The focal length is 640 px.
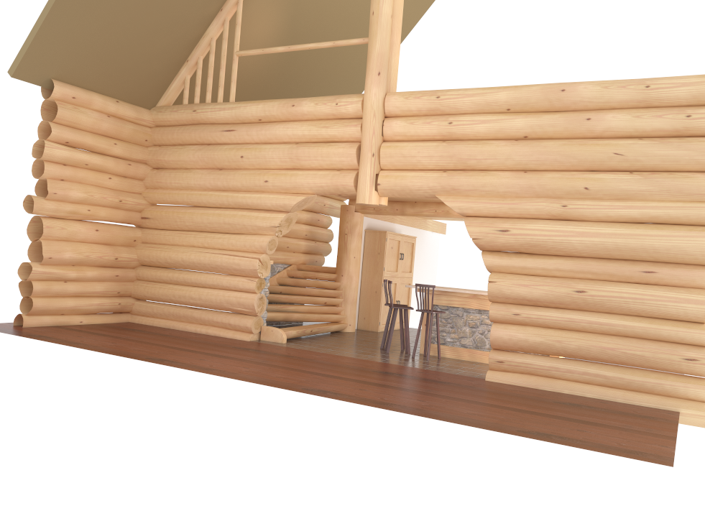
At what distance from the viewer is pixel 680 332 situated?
8.40 metres

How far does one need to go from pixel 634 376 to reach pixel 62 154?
10049 millimetres

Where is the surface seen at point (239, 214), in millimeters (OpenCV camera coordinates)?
(-2135, -945, 12081)

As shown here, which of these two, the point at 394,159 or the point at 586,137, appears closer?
the point at 586,137

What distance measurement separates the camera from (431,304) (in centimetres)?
1113

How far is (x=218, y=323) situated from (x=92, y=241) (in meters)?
2.91

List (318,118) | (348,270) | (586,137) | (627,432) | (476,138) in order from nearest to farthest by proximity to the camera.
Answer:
(627,432)
(586,137)
(476,138)
(318,118)
(348,270)

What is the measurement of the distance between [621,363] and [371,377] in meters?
3.47

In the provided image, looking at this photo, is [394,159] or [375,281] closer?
[394,159]

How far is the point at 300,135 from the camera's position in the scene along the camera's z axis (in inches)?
452

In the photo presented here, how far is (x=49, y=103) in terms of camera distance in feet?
37.9

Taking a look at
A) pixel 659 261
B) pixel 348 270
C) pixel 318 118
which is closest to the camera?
pixel 659 261

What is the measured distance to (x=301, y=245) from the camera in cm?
1514

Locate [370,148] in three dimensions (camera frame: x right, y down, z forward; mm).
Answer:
(300, -1935, 10626)

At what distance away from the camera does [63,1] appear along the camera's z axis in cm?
1036

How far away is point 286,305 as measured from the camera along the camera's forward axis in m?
13.8

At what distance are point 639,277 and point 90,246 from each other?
959cm

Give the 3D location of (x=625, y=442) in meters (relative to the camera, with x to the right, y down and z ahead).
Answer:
(2.79, 1.81, 6.48)

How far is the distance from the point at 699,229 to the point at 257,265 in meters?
7.16

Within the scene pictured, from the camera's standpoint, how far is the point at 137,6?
37.1 feet

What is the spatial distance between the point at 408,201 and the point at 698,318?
693 cm

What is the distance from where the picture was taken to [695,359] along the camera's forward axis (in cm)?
828

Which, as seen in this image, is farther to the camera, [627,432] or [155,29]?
[155,29]
